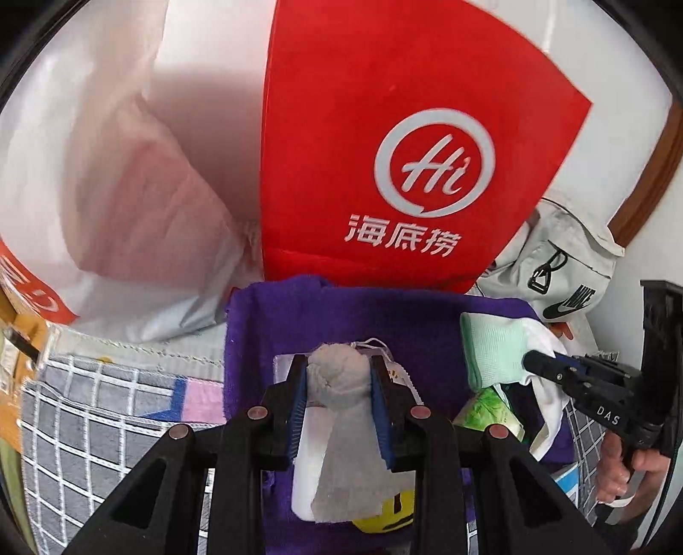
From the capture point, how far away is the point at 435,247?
0.688ft

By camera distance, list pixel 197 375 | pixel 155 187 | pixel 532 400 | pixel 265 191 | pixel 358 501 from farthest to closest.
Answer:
pixel 532 400 > pixel 197 375 > pixel 265 191 > pixel 155 187 > pixel 358 501

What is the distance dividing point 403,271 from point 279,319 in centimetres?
11.8

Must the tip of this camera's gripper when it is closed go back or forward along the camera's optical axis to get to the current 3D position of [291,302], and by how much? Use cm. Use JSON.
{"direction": "forward", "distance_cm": 8.2}

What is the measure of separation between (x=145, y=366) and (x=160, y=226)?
0.132 m

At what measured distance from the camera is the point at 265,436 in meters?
0.068

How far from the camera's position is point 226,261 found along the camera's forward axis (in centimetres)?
20.1

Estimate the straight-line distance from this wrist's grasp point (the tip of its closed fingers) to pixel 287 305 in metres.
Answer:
0.095

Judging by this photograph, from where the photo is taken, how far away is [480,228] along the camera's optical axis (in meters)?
0.192

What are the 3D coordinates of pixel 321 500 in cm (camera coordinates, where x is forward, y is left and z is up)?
(8.9, 0.7, -8.9)

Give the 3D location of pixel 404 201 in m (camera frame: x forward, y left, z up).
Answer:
(0.172, -0.047, 0.067)

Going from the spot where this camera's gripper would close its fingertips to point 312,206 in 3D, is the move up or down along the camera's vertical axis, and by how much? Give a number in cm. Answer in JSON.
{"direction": "up", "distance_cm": 9.9}

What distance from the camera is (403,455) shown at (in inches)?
2.44

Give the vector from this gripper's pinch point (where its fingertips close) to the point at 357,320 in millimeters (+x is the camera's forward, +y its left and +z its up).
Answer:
(102, -18, 14)

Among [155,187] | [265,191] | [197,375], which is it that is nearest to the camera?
[155,187]

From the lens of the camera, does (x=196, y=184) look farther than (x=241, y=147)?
No

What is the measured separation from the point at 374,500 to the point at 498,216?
0.216 metres

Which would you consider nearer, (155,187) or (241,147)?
(155,187)

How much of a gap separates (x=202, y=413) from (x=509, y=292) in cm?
35.1

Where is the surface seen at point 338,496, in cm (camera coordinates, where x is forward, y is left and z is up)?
(8.8, 0.0, -8.5)

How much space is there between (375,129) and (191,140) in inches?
7.80

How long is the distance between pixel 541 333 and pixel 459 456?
190 millimetres

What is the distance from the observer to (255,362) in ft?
0.615

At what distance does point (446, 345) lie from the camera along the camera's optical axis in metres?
0.253

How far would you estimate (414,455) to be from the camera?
0.204ft

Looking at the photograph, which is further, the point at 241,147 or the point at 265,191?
the point at 241,147

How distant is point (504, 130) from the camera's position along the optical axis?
119mm
